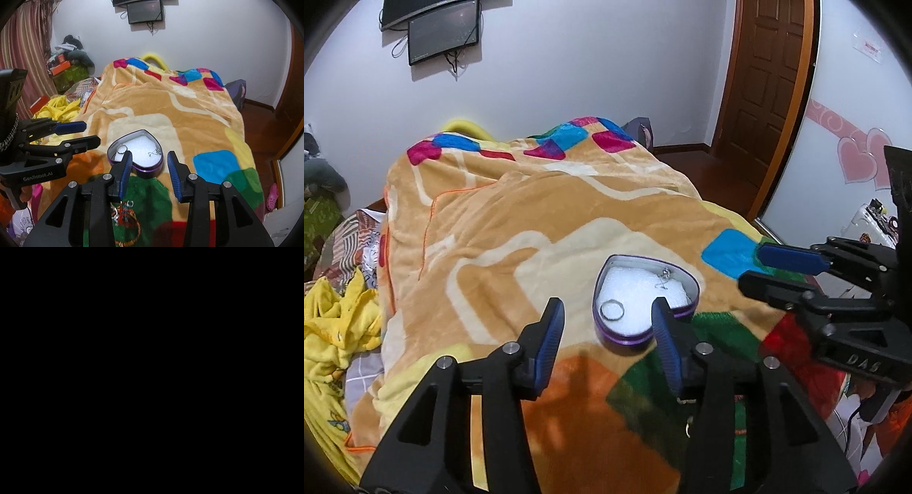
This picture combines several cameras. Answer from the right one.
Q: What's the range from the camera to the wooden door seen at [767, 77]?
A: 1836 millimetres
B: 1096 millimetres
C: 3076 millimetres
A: B
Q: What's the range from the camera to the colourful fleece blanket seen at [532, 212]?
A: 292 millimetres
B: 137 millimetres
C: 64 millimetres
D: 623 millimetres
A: A
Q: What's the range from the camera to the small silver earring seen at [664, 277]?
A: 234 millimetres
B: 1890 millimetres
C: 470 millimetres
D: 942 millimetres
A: A
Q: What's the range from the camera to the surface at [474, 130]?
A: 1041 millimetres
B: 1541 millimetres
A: A
